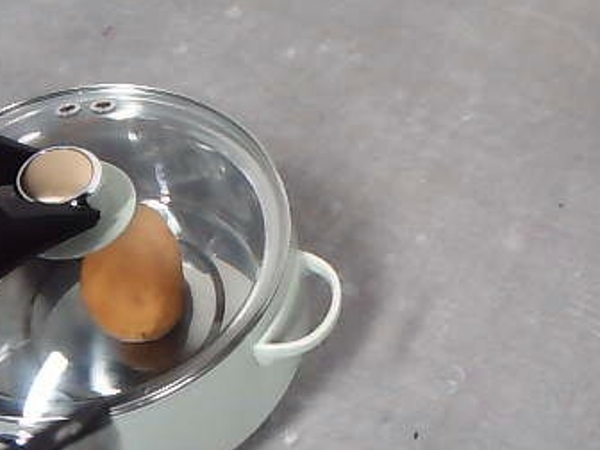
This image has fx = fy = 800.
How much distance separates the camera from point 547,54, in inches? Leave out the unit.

29.7

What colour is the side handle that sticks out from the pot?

The side handle is a pale, whitish green.

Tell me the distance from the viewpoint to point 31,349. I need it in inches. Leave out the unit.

22.5

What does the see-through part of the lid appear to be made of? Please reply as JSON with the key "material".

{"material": "glass"}

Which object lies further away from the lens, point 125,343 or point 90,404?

point 125,343

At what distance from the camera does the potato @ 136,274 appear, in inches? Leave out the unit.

20.1

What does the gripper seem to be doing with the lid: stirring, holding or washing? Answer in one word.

Holding

